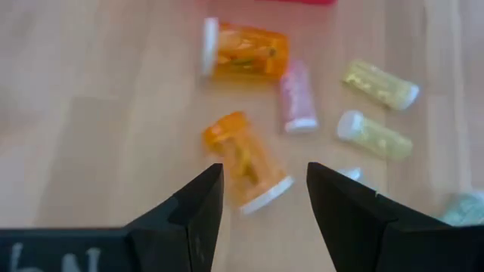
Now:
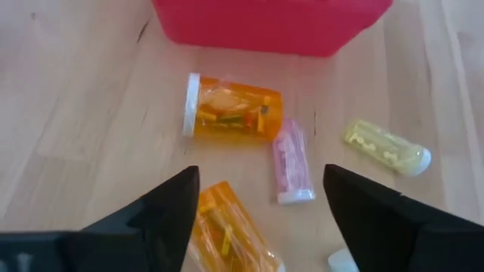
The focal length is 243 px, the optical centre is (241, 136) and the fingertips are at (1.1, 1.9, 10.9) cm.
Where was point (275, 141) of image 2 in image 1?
[282, 81]
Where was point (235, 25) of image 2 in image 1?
out of view
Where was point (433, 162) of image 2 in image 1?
[420, 96]
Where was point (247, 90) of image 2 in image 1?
[257, 34]
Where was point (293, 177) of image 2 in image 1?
[297, 112]
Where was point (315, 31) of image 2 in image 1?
out of view
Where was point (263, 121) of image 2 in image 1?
[271, 63]
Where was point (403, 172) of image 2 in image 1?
[393, 107]
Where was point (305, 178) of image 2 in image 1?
[308, 112]
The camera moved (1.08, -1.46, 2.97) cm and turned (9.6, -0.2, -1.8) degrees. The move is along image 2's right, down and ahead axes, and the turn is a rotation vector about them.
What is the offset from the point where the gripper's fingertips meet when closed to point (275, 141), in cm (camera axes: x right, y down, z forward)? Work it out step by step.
Same point in image 1: (282, 81)
Lens distortion: small
Corrected for the turn = (282, 81) rotated by (-9.6, 0.2, 1.8) degrees = (283, 124)
Disparity in y = 124 - 141 = -17 px
Pixels from centre = 124 - 136 = -12 px
Depth = (focal length * move down - pixels from centre * move ahead) / disparity = (243 * (-1.46) - (-12) * 2.97) / (-17) = (-354.78 - (-35.64)) / (-17) = -319.14 / (-17) = 18.8 cm
Right of the camera = (x - centre x) * depth / focal length = (275 - 241) * 18.8 / 243 = 2.6 cm
Down from the camera = (y - centre y) * depth / focal length = (141 - 136) * 18.8 / 243 = 0.4 cm
From the fingertips = (right, down, depth) - fingertips = (2.6, 0.4, 18.8) - (1.1, 1.9, 10.9) = (1.5, -1.5, 7.9) cm
Between the fingers? no
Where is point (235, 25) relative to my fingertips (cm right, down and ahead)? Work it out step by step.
Same point in image 1: out of view, so can't triangulate
Depth by eye: about 19.1 cm
Right of the camera = (x - centre x) * depth / focal length = (235 - 241) * 19.1 / 243 = -0.5 cm
Down from the camera = (y - centre y) * depth / focal length = (25 - 136) * 19.1 / 243 = -8.7 cm
From the fingertips = (right, down, depth) - fingertips = (-0.5, -8.7, 19.1) - (1.1, 1.9, 10.9) = (-1.6, -10.6, 8.2) cm
Between the fingers? no
